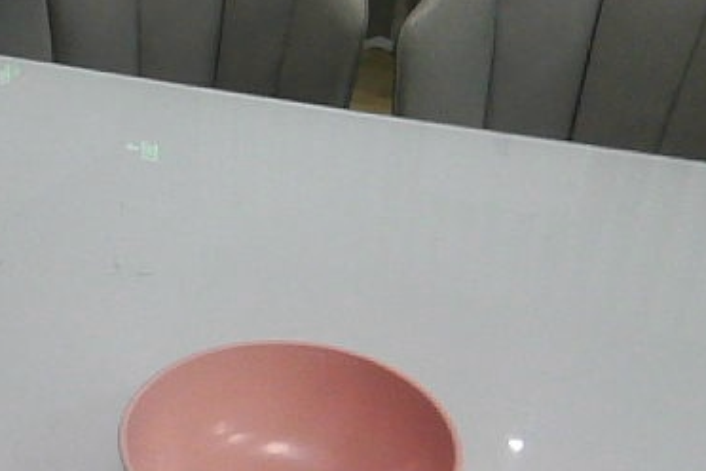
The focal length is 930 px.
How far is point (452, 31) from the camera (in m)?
1.211
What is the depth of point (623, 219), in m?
0.722
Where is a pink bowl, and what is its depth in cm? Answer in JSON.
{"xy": [270, 416], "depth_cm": 41.8}
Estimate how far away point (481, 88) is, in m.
1.255
